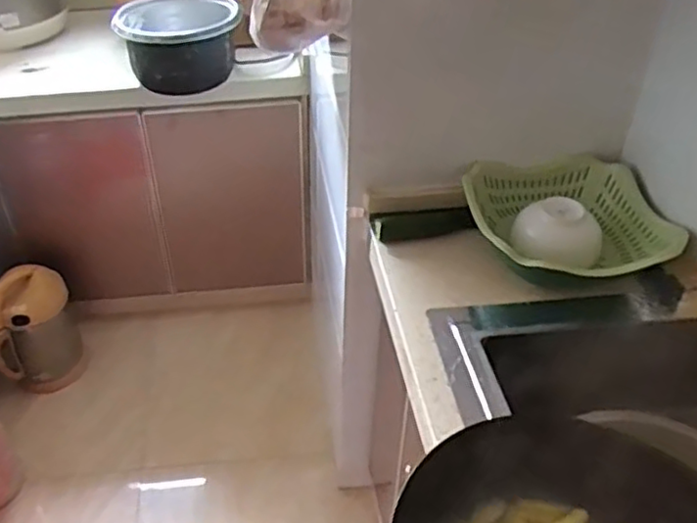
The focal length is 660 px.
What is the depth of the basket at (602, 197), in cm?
95.0
